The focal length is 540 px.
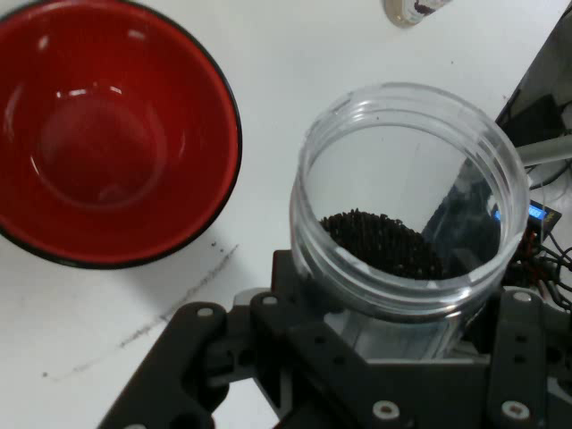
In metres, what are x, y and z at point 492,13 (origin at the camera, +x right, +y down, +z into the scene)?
(0.192, -0.188, 0.512)

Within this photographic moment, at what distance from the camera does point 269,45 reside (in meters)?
0.416

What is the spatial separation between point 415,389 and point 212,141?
259 millimetres

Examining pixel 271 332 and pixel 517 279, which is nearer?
pixel 271 332

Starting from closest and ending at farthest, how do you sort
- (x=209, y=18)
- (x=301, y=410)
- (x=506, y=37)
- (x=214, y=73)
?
(x=301, y=410) < (x=214, y=73) < (x=209, y=18) < (x=506, y=37)

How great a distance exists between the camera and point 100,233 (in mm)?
328

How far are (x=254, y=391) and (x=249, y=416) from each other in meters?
0.017

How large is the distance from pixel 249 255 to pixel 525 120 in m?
1.036

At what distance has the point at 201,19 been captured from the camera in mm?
394

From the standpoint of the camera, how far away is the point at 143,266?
1.200 ft

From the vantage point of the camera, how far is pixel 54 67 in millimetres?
324

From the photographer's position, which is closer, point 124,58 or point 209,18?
point 124,58

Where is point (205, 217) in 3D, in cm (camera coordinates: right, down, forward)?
(-4.9, 0.2, 32.3)

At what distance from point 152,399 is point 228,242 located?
0.287m

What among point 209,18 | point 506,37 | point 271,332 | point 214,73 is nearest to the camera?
point 271,332

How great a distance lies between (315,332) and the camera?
0.118 meters

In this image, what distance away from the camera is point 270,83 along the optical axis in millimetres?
414

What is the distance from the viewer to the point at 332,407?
10.0 centimetres

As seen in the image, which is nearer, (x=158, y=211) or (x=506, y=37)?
(x=158, y=211)

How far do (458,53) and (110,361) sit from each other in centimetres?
38.7

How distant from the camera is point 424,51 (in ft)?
1.563

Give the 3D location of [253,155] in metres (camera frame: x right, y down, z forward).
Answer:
(-0.025, -0.043, 0.404)

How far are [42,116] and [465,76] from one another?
0.355 meters
